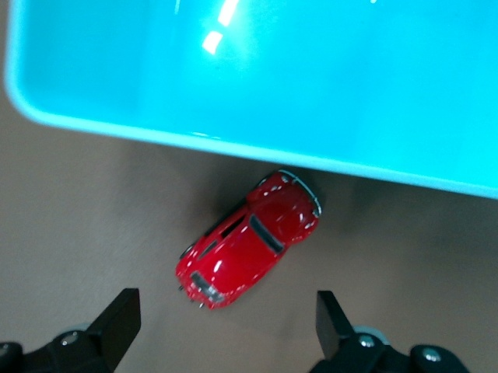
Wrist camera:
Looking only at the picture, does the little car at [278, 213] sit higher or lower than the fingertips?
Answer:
higher
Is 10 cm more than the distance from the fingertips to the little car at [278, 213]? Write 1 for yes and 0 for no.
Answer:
1
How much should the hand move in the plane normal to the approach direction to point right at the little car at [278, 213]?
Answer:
right 2.9 cm / up 3.9 cm
